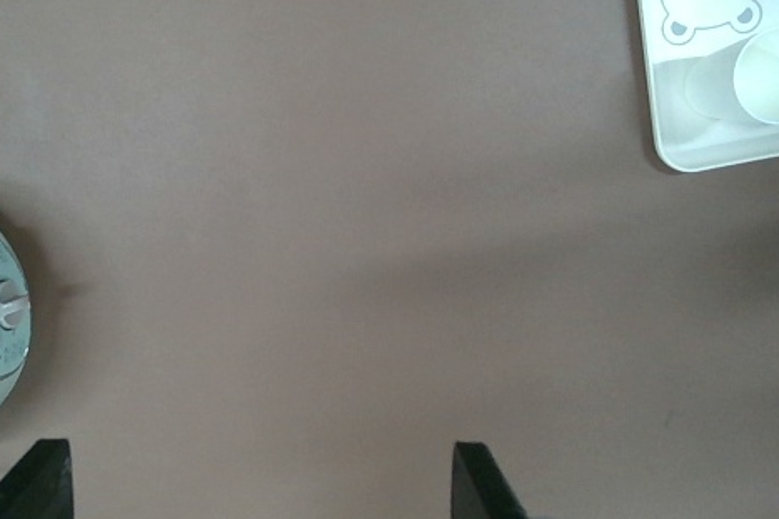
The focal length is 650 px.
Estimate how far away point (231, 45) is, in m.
0.58
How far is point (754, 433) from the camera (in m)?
0.64
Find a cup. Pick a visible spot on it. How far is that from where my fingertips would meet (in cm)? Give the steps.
Where the fingertips would meet: at (261, 477), depth ≈ 16.4 cm
Cup: at (766, 79), depth ≈ 52.0 cm
Forward = object depth - fingertip depth = 52.0 - 16.4 = 35.6 cm
Right of the fingertips ≈ 38.7 cm
Down from the fingertips ≈ -18.7 cm
Straight-line distance = √(forward² + right² + down²) = √(35.6² + 38.7² + (-18.7)²) = 55.8 cm
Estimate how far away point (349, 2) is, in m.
0.58
